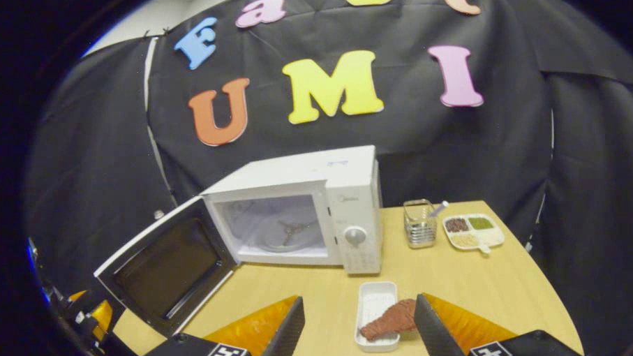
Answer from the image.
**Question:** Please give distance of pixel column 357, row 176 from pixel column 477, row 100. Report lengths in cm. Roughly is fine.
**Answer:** Around 65 centimetres.

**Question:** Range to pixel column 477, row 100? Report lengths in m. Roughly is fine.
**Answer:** The camera is 0.63 metres from pixel column 477, row 100.

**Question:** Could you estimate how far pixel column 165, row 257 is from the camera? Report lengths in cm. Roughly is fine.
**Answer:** Approximately 38 centimetres.

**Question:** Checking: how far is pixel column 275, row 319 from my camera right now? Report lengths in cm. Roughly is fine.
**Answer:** I'd estimate 10 centimetres.

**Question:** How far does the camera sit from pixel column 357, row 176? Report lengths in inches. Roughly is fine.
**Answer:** 16 inches from the camera.

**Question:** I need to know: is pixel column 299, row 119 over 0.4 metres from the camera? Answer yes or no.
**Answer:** Yes

